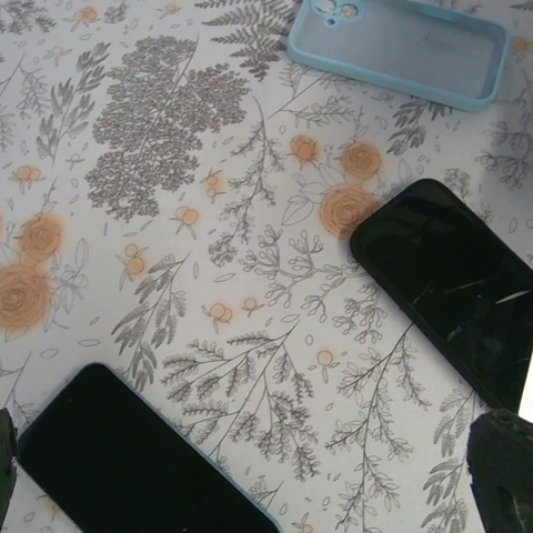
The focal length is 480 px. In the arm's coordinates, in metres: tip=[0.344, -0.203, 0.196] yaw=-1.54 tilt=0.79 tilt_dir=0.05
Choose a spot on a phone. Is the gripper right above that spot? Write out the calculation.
Phone: at (512, 335)
Spot straight below the gripper: (249, 440)
Offset right in the image: about 0.153 m
Offset up in the image: about 0.056 m
Image right, in the arm's axes = (cos(yaw), sin(yaw)) = (cos(-1.54), sin(-1.54)) = (0.031, -1.000)
Image up, in the arm's axes = (-sin(yaw), cos(yaw)) = (1.000, 0.031)
Move = offset right * image right + offset up * image up = 0.153 * (0.031, -1.000) + 0.056 * (1.000, 0.031) = (0.061, -0.151) m
New position = tip + move = (0.344, -0.203) + (0.061, -0.151) = (0.405, -0.354) m
Length of the move = sqrt(0.061^2 + (-0.151)^2) = 0.163 m
Lined up (within 0.02 m)? 0.163 >= 0.02, so no
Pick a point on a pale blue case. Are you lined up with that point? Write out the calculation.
Pale blue case: at (424, 50)
Spot straight below the gripper: (249, 440)
Offset right in the image: about 0.134 m
Offset up in the image: about 0.270 m
Image right, in the arm's axes = (cos(yaw), sin(yaw)) = (cos(-1.54), sin(-1.54)) = (0.031, -1.000)
Image up, in the arm's axes = (-sin(yaw), cos(yaw)) = (1.000, 0.031)
Move = offset right * image right + offset up * image up = 0.134 * (0.031, -1.000) + 0.270 * (1.000, 0.031) = (0.274, -0.126) m
New position = tip + move = (0.344, -0.203) + (0.274, -0.126) = (0.618, -0.329) m
Length of the move = sqrt(0.274^2 + (-0.126)^2) = 0.302 m
Lined up (within 0.02 m)? 0.302 >= 0.02, so no
